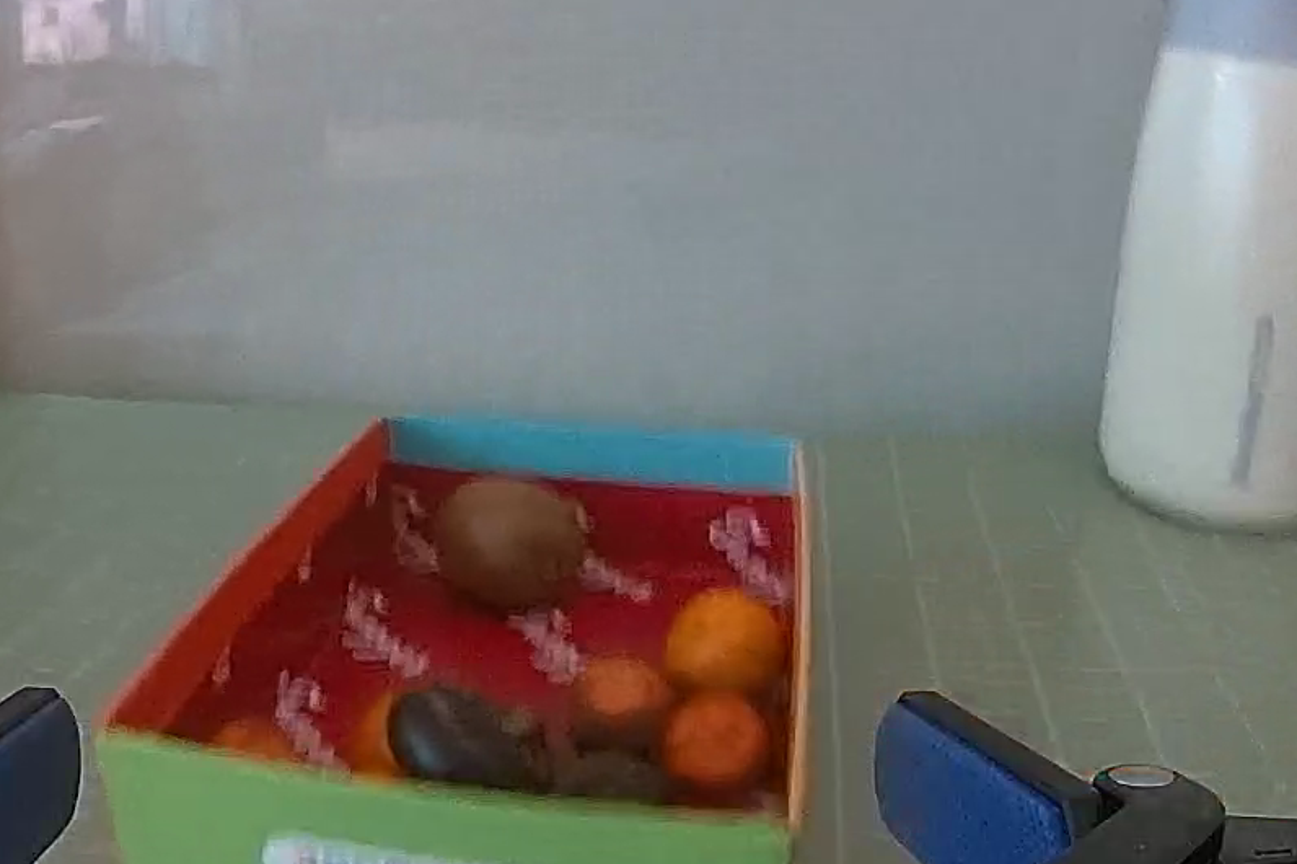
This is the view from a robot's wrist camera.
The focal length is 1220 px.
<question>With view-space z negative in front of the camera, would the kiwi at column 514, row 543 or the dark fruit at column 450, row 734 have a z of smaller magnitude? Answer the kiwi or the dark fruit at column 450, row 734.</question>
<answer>the dark fruit</answer>
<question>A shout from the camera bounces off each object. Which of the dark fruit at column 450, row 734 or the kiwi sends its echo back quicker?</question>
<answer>the dark fruit</answer>
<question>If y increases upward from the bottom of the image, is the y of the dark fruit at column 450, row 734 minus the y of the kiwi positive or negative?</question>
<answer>negative</answer>
